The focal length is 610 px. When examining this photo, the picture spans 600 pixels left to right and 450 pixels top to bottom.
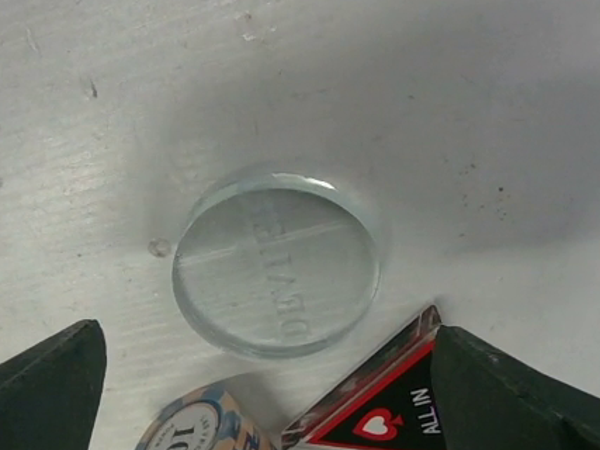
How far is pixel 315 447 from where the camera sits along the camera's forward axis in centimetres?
20.0

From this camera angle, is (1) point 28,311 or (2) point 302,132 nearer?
(2) point 302,132

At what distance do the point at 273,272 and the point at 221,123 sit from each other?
45 mm

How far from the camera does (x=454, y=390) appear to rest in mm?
131

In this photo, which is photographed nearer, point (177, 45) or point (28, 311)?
point (177, 45)

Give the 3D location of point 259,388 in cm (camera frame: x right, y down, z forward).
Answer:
(-1.3, 5.3, 19.6)

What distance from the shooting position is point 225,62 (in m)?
0.147

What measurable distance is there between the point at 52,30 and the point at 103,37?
0.038 feet

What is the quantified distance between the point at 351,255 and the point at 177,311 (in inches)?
2.16

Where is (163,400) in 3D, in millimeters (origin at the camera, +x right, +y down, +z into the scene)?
(-45, 58, 197)

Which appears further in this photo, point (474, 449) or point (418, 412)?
point (418, 412)

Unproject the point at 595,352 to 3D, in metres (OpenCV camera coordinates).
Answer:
(0.093, 0.040, 0.192)

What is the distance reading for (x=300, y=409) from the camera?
0.658 feet

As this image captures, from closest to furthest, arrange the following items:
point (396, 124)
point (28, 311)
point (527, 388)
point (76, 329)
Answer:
point (527, 388)
point (76, 329)
point (396, 124)
point (28, 311)

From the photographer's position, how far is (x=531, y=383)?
0.102 metres

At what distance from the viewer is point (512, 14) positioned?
0.144m

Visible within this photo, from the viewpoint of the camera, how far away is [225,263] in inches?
6.74

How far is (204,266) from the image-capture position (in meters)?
0.171

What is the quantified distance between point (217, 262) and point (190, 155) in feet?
0.104

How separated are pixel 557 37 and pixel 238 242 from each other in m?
0.094

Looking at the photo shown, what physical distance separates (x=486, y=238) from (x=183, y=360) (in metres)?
0.098

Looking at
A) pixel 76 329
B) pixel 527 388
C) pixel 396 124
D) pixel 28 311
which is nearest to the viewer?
pixel 527 388

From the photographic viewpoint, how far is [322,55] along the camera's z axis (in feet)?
0.481
